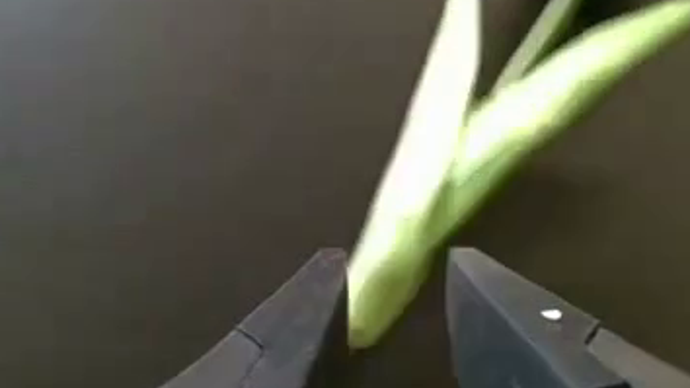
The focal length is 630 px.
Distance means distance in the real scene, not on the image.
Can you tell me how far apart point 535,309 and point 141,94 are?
12.5 cm

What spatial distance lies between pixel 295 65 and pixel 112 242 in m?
0.07

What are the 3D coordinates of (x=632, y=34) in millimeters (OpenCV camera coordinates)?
(71, -40, 154)

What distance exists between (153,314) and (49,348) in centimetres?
2.5

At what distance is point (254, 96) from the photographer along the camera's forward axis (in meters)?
0.17

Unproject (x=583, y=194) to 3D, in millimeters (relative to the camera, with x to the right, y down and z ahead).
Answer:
(63, 0, 168)

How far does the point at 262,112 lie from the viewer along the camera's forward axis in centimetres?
16.9

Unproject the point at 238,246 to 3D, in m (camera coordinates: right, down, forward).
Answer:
(-0.027, 0.013, 0.160)

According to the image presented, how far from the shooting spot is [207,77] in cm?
17.1

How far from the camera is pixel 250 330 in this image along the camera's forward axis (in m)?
0.07

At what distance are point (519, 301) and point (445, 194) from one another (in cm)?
7.5

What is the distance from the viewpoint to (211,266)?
159 mm

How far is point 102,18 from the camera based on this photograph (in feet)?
0.57

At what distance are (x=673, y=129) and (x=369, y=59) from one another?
0.283 feet

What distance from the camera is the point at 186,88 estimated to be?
0.17 meters

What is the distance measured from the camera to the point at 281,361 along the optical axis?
67mm

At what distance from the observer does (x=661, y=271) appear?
163 mm
